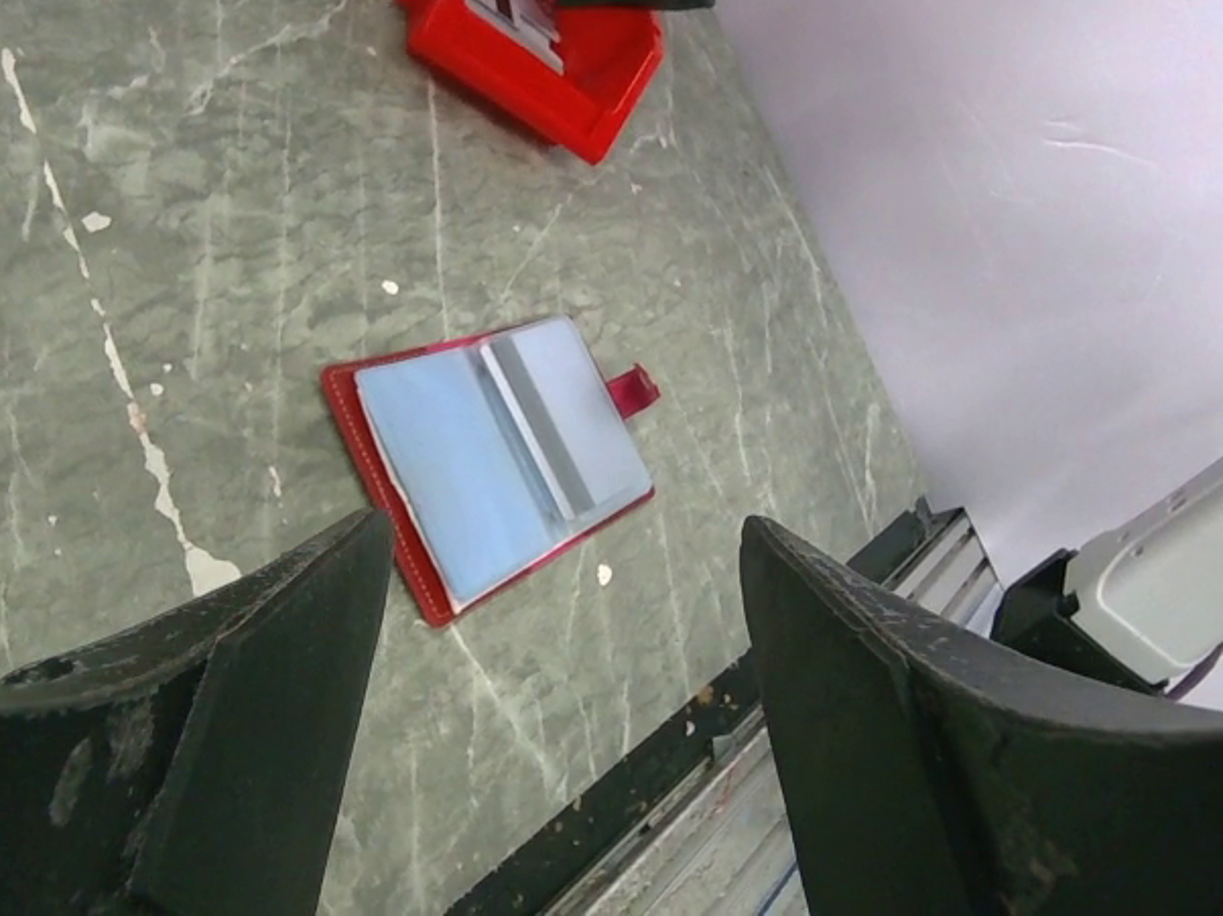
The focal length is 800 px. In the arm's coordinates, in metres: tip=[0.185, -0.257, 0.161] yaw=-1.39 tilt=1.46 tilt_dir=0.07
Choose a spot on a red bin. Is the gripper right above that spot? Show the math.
Red bin: at (575, 108)
Going straight down, the gripper lands at: (243, 675)
Offset right in the picture ~ 0.086 m
Offset up in the picture ~ 0.297 m
Picture right, in the arm's axes = (cos(yaw), sin(yaw)) = (cos(-1.39), sin(-1.39)) = (0.180, -0.984)
Picture up, in the arm's axes = (-sin(yaw), cos(yaw)) = (0.984, 0.180)
Move = offset right * picture right + offset up * picture up = 0.086 * (0.180, -0.984) + 0.297 * (0.984, 0.180) = (0.308, -0.031) m
Goal = tip + move = (0.185, -0.257) + (0.308, -0.031) = (0.493, -0.288) m
Length of the move = sqrt(0.308**2 + (-0.031)**2) = 0.310 m
Lined up (within 0.02 m)? 0.310 >= 0.02, so no
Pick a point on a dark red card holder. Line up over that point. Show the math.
Dark red card holder: at (634, 393)
Going straight down, the gripper lands at: (243, 675)
Offset right in the picture ~ 0.155 m
Offset up in the picture ~ 0.165 m
Picture right, in the arm's axes = (cos(yaw), sin(yaw)) = (cos(-1.39), sin(-1.39)) = (0.180, -0.984)
Picture up, in the arm's axes = (-sin(yaw), cos(yaw)) = (0.984, 0.180)
Move = offset right * picture right + offset up * picture up = 0.155 * (0.180, -0.984) + 0.165 * (0.984, 0.180) = (0.190, -0.123) m
Goal = tip + move = (0.185, -0.257) + (0.190, -0.123) = (0.375, -0.380) m
Length of the move = sqrt(0.190**2 + (-0.123)**2) = 0.226 m
Lined up to begin with (within 0.02 m)? 0.226 >= 0.02, so no
